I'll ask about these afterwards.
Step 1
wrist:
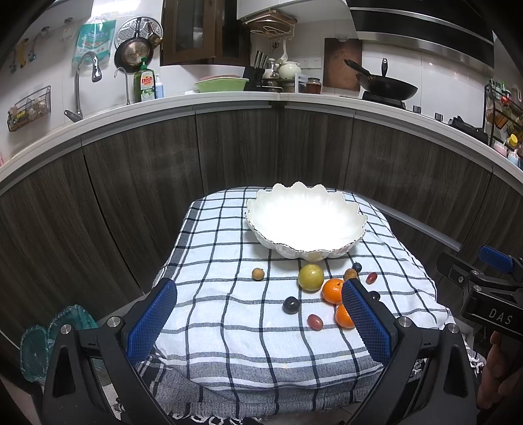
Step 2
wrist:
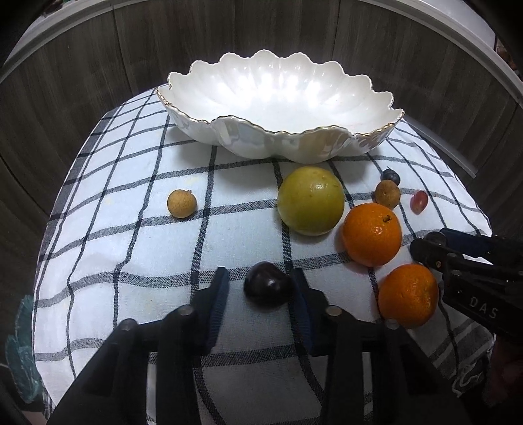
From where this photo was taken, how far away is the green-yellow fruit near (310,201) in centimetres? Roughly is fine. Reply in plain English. It's 12 centimeters away.
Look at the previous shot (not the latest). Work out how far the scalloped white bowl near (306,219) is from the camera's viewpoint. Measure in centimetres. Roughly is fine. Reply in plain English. 53 centimeters, roughly.
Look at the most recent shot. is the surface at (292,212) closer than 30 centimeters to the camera yes
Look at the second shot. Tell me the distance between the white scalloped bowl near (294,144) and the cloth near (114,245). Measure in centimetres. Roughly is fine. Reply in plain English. Best guess: 16 centimeters.
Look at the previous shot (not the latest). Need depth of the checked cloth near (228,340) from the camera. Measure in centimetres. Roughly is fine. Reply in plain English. It's 26 centimeters away.
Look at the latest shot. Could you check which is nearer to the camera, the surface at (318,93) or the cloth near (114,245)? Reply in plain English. The cloth near (114,245) is nearer.
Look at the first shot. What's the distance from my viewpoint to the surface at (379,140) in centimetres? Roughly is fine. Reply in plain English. It's 60 centimeters away.
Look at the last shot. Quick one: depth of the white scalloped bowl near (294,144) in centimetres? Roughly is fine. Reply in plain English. 13 centimeters.
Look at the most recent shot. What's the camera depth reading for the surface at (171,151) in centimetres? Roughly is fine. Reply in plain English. Depth: 20 centimeters.
